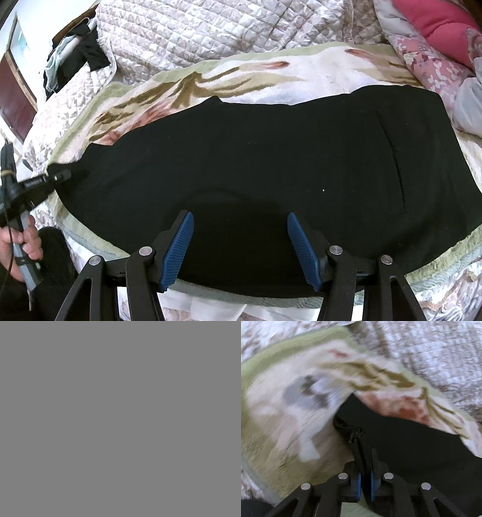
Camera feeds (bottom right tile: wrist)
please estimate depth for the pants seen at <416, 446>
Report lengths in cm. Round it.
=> 18
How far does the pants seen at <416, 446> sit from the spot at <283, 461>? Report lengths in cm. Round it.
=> 19
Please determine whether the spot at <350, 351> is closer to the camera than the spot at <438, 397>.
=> Yes
